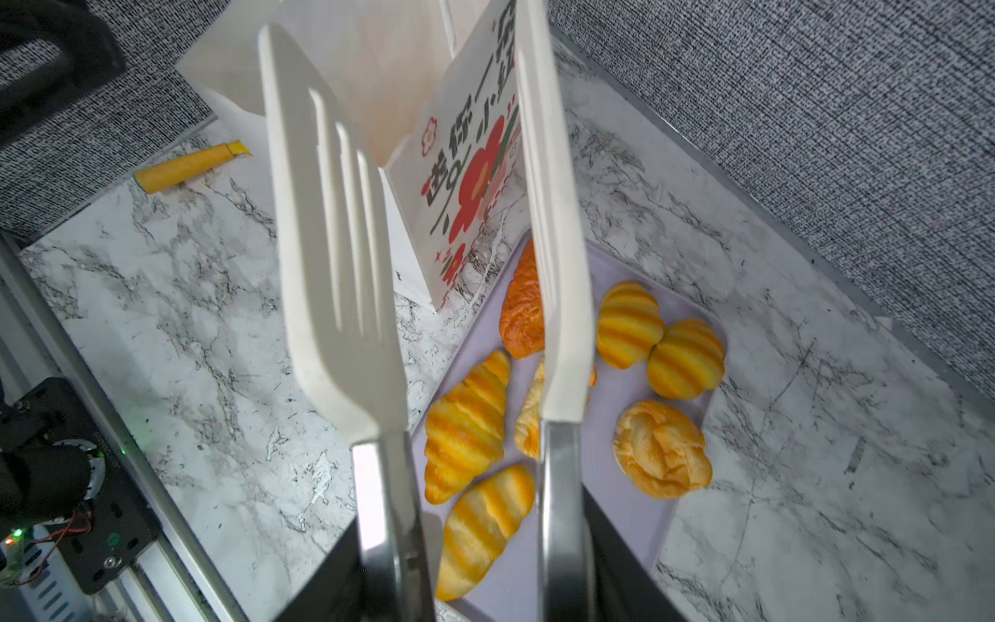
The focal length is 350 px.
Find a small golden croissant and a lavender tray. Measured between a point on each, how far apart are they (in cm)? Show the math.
Small golden croissant: pixel (464, 422), depth: about 33.2 cm
Lavender tray: pixel (506, 594), depth: about 34.0 cm
Offset in the image plane: about 16.6 cm
Depth offset = 34.0 - 33.2 = 0.8 cm
Straight-line distance = sqrt(offset in the image plane^2 + depth offset^2) = sqrt(16.6^2 + 0.8^2) = 16.6 cm
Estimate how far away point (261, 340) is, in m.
0.392
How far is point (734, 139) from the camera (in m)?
0.456
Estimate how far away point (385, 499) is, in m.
0.064
